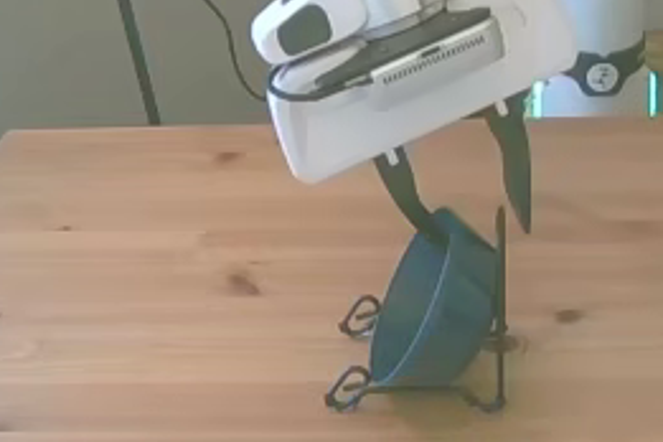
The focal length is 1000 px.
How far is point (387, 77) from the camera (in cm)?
61.6
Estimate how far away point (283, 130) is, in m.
0.603
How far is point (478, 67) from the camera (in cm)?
62.6
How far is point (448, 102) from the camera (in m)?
0.628
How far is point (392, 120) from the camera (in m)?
0.623
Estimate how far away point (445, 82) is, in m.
0.624
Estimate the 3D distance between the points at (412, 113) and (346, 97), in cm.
4.3
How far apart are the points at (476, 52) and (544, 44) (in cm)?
4.5
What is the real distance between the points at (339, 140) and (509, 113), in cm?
11.4
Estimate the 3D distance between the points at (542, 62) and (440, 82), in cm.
6.8
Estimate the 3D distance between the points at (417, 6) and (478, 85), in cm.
7.5
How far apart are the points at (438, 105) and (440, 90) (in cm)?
1.0
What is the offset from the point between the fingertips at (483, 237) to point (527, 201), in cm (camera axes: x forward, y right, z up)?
-1.3, 2.9, 2.5
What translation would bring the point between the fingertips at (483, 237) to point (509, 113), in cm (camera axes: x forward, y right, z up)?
-3.8, 1.5, 8.3
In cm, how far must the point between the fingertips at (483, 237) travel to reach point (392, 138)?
10.6
